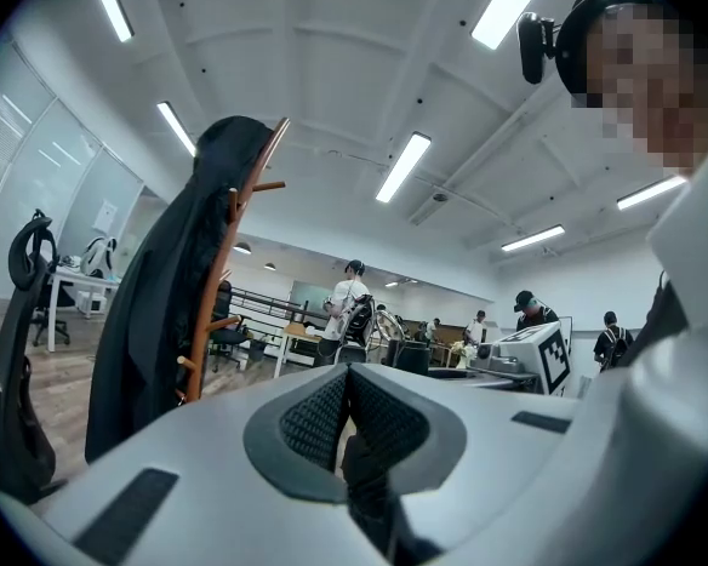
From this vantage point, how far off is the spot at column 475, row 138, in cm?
183 centimeters
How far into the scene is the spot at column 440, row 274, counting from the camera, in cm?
396 centimeters
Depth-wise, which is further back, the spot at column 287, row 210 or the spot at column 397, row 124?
The spot at column 287, row 210
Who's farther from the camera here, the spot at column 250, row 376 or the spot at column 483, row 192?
The spot at column 483, row 192
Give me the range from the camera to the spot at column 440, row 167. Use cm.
253 centimeters
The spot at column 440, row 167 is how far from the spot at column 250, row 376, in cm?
419 centimeters
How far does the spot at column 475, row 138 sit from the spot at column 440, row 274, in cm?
277 centimeters
